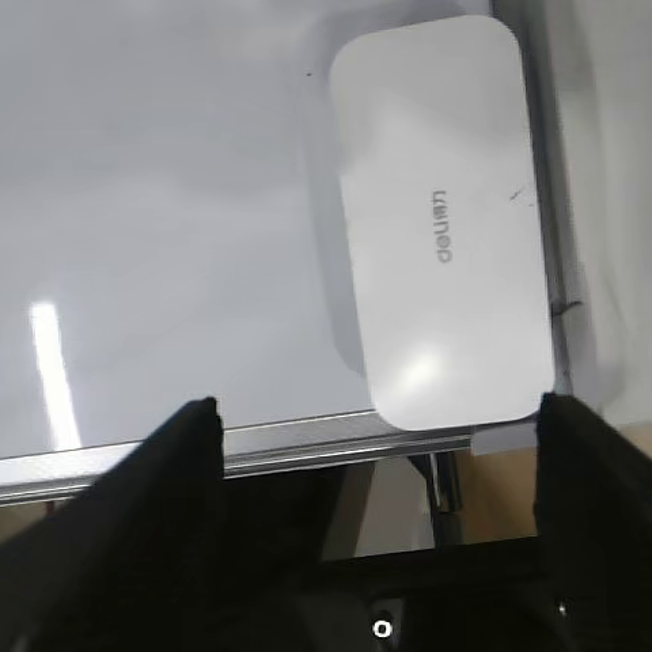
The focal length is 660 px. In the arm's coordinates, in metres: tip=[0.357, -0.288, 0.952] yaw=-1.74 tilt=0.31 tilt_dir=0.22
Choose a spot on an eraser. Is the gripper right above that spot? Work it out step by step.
Eraser: at (440, 245)
Going straight down, the gripper lands at: (404, 340)
Gap right in the picture ≈ 0.011 m
Gap up in the picture ≈ 0.030 m
Picture right, in the arm's axes = (cos(yaw), sin(yaw)) = (cos(-1.74), sin(-1.74)) = (-0.168, -0.986)
Picture up, in the arm's axes = (-sin(yaw), cos(yaw)) = (0.986, -0.168)
Move = gap right × picture right + gap up × picture up = 0.011 × (-0.168, -0.986) + 0.030 × (0.986, -0.168) = (0.028, -0.016) m
Goal = tip + move = (0.357, -0.288) + (0.028, -0.016) = (0.385, -0.304) m
Length of the move = √(0.028² + (-0.016)²) = 0.032 m
Lined up (within 0.02 m)? 0.032 ≥ 0.02, so no
